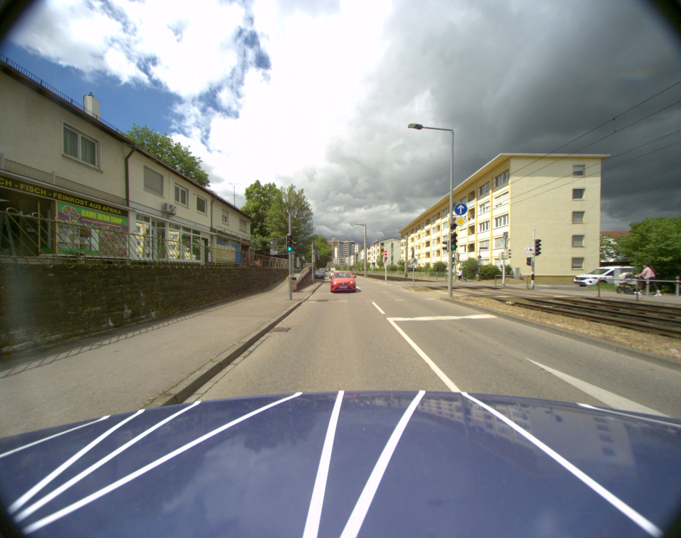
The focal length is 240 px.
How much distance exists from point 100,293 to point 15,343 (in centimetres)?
167

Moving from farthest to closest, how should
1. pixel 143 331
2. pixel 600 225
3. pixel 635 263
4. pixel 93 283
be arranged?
pixel 600 225 → pixel 635 263 → pixel 143 331 → pixel 93 283

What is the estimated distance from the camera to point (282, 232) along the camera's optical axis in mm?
28085

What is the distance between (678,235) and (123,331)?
82.5 ft

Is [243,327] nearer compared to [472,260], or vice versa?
[243,327]

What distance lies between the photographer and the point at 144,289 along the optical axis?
21.8ft

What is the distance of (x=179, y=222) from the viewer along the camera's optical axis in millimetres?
16437

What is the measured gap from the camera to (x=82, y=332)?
4.90m

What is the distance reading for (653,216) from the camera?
56557 millimetres

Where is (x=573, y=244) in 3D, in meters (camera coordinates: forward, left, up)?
(27.25, -26.42, 3.09)

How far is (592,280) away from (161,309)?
1122 inches

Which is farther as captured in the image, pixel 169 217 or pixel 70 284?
pixel 169 217

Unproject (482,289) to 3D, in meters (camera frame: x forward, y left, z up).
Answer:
(19.03, -11.22, -1.40)

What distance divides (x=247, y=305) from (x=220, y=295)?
1.38 m

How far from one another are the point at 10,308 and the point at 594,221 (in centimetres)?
4152

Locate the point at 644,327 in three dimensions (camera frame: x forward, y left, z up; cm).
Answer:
(712, -900, -168)

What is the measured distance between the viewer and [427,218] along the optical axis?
189 feet

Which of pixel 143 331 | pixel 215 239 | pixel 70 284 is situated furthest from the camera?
pixel 215 239

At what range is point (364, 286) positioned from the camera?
23.5m

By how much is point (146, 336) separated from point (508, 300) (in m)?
13.8

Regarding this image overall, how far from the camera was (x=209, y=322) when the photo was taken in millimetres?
7072

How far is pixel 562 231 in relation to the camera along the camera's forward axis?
27192 mm

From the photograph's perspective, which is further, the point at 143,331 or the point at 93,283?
the point at 143,331
